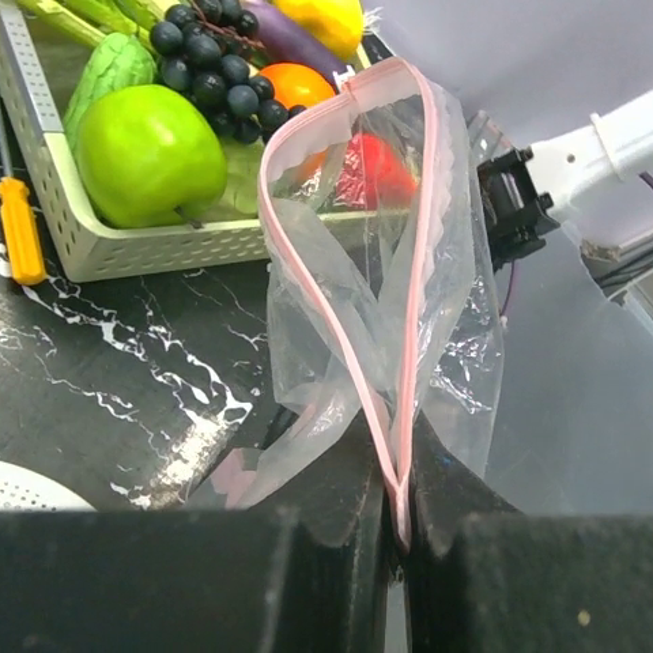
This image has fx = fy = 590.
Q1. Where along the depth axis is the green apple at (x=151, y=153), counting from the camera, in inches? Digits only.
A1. 11.8

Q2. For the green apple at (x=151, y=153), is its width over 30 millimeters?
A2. yes

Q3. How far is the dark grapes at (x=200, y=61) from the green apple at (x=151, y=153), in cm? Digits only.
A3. 6.8

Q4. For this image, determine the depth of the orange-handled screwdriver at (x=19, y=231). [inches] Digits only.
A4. 13.7

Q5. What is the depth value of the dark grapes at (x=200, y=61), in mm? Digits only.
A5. 326

